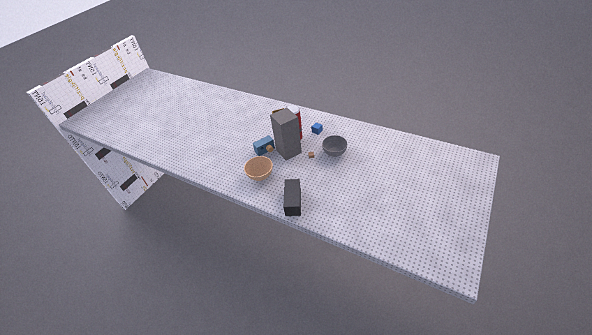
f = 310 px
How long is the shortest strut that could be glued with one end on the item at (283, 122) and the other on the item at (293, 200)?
0.13 m
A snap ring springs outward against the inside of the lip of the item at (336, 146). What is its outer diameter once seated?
0.08 m
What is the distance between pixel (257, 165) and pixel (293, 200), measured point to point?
0.22 m
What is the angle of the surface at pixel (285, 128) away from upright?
0 degrees
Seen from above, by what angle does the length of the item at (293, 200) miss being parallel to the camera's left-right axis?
90 degrees
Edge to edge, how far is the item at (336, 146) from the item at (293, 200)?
0.16 m
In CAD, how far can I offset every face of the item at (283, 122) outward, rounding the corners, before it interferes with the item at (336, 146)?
0.07 m
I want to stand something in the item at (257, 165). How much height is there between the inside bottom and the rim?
0.05 m
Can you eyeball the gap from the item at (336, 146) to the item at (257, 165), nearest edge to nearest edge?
0.19 m
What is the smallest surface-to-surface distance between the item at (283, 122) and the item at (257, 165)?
0.06 m
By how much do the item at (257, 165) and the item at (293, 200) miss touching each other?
0.06 m
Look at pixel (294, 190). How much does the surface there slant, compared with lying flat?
0 degrees
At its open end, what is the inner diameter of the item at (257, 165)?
0.09 m
